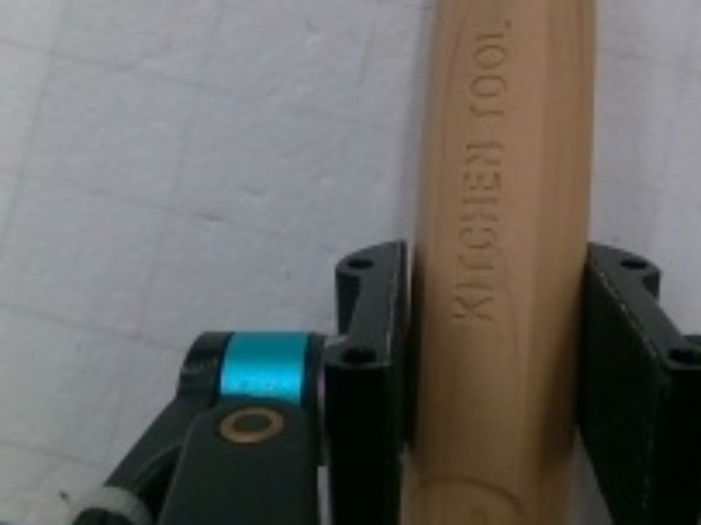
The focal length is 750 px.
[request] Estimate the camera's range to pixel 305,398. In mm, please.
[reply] 74 mm or so.
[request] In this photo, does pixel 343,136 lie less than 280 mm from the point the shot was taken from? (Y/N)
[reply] Y.
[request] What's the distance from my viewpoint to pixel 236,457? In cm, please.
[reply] About 6.4 cm.
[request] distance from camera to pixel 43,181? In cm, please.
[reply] Maybe 11.9 cm.
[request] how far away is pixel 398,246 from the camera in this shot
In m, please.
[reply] It's about 0.105 m away.
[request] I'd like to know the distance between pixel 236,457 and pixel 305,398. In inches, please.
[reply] Around 0.5 in.
